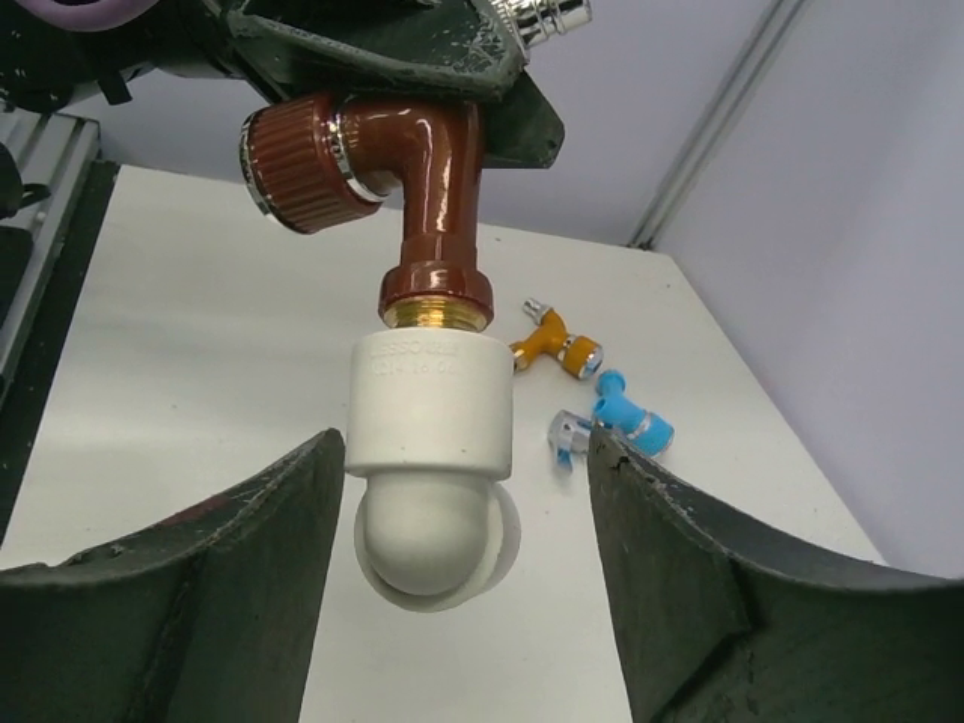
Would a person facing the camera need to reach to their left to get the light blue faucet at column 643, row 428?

Yes

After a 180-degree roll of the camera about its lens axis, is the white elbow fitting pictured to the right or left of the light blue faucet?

Right

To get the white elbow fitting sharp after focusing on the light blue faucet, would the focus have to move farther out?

No

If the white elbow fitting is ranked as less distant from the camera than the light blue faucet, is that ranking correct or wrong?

Correct

